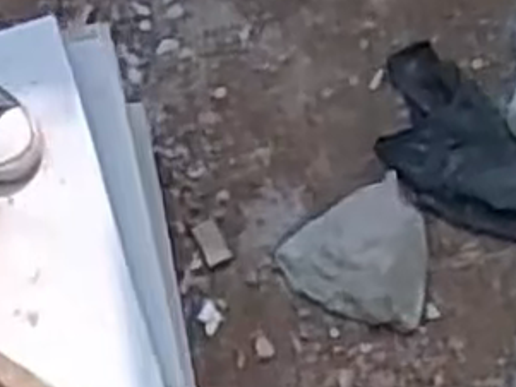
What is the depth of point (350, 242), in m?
1.377
